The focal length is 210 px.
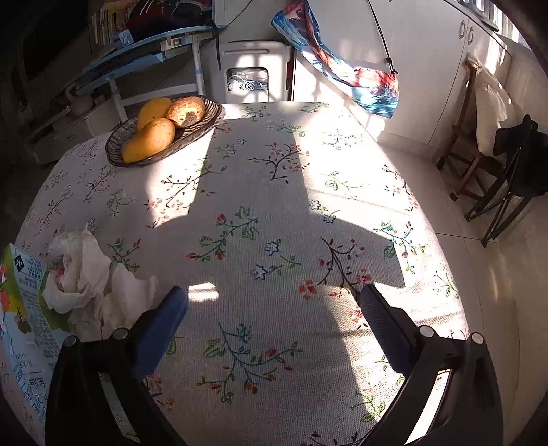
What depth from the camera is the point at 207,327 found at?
99 mm

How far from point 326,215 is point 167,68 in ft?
4.272

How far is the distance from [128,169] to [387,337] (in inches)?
9.73

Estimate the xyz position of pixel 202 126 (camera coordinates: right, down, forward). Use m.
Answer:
(-0.072, -0.104, 0.185)

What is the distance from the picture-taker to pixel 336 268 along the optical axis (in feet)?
0.390

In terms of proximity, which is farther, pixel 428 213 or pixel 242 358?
pixel 428 213

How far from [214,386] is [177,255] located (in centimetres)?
8.1

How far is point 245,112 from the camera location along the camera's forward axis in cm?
22.7

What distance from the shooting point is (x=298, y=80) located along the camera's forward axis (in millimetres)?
740

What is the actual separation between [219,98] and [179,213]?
3.109ft

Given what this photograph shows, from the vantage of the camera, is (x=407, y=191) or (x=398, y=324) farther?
(x=407, y=191)

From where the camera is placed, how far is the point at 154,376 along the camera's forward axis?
0.080 m

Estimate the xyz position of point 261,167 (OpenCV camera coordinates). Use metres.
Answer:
(-0.010, -0.051, 0.169)

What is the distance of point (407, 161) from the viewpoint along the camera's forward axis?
3.000 feet

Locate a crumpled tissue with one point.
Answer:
(81,274)

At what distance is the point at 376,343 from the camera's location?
9.2cm

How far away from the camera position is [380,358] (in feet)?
0.284

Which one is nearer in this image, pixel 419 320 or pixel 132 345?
pixel 132 345

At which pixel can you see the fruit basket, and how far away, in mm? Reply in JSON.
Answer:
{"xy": [160, 137], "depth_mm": 168}
